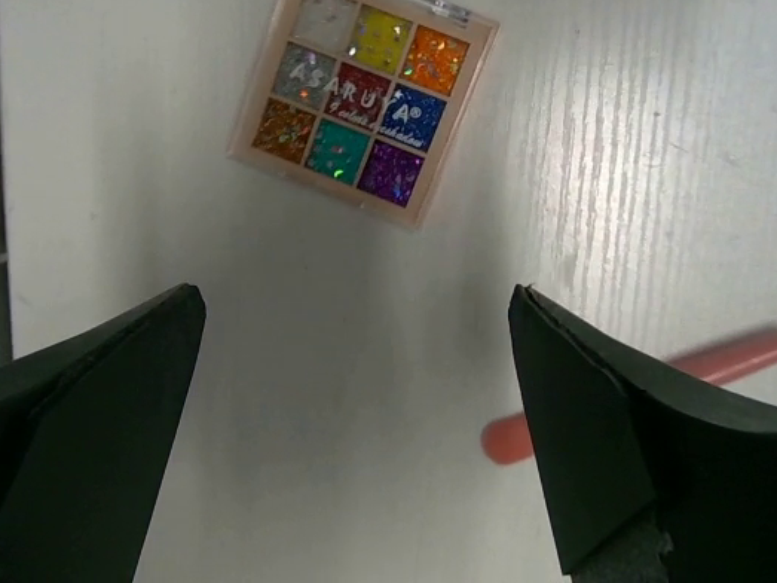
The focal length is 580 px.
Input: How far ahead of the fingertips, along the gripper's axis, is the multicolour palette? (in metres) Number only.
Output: 0.077
